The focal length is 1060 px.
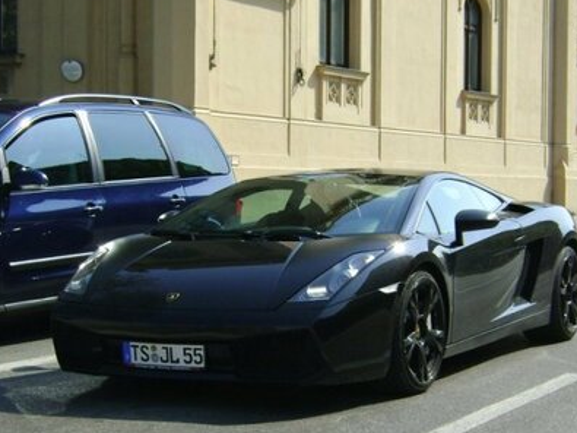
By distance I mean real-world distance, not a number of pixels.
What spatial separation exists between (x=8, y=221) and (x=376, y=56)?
723 inches

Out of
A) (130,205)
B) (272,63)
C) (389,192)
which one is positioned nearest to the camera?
(389,192)

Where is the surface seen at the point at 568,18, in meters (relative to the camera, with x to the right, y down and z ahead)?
(9.01, -6.36, 34.10)

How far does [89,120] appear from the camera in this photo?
886cm

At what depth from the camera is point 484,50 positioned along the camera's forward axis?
3067 centimetres

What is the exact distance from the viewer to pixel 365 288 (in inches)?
226

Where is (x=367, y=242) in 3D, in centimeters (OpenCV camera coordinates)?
(45, 15, 607)

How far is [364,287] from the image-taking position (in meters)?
5.75

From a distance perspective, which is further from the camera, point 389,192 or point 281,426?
point 389,192

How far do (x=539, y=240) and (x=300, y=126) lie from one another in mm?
15004

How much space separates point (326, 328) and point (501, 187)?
26161mm

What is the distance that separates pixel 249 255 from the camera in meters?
6.03

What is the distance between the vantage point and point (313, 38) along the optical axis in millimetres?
23378

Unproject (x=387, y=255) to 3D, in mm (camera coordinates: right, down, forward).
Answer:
(564, 220, 5999)

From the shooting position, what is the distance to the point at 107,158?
8853 millimetres

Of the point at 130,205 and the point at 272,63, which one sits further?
the point at 272,63

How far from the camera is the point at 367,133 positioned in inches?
981

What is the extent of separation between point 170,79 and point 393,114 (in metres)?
7.73

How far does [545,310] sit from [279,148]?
14.4 metres

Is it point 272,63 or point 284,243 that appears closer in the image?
point 284,243

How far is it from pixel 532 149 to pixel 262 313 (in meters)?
28.5

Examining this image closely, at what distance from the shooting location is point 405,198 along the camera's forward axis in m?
6.76

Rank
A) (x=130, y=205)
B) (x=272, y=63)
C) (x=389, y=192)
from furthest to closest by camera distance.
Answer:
(x=272, y=63) > (x=130, y=205) > (x=389, y=192)
